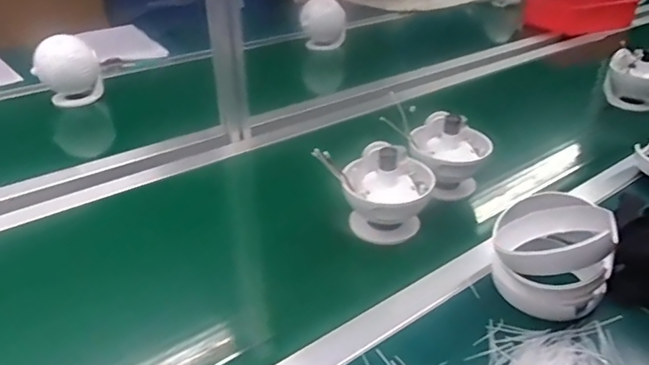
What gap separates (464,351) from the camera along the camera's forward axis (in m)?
0.501

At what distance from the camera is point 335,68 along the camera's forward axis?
55.21 inches

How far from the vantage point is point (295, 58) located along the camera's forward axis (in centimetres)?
137.9

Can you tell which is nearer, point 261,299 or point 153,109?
point 261,299

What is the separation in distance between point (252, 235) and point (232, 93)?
321 millimetres

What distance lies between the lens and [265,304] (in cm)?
110.6

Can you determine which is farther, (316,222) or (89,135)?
(89,135)

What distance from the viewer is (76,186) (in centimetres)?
87.7

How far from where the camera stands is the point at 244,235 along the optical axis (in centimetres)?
106.0

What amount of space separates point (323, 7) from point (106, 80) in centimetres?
56.5

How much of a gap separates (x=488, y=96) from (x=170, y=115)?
0.813 m

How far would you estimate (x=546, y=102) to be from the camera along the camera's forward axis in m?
1.223

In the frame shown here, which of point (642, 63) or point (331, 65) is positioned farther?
point (331, 65)

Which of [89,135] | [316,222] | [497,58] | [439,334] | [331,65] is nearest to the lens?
[439,334]

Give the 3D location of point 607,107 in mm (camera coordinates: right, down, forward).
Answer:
(598, -159, 1068)

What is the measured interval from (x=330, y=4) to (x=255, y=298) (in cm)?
75.6

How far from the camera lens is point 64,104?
1.041 metres

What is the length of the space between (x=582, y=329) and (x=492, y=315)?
0.090 meters

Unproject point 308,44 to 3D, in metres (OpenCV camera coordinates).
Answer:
(-0.044, -0.367, 1.342)

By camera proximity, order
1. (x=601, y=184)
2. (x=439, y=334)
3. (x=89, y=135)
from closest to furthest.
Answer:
(x=439, y=334)
(x=601, y=184)
(x=89, y=135)

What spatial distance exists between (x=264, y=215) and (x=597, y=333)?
2.098ft

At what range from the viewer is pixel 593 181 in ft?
2.541

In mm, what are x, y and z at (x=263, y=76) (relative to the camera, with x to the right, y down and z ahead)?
(-175, -304, 1438)
